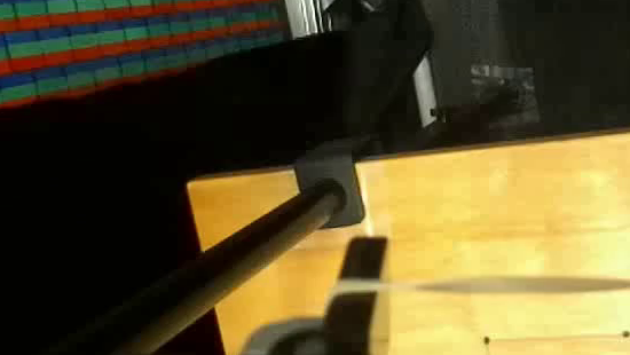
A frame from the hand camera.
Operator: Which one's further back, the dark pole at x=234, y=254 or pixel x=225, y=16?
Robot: Pixel x=225, y=16
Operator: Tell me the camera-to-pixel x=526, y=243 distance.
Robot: 0.591 meters
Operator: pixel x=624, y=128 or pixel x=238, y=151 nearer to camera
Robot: Pixel x=624, y=128
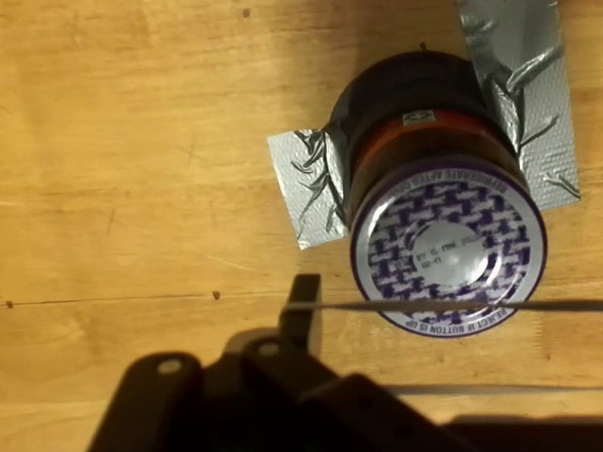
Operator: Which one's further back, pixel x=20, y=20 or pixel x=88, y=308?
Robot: Pixel x=88, y=308
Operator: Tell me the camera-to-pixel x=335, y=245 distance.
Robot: 0.336 meters
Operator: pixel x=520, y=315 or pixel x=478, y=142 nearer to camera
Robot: Pixel x=478, y=142
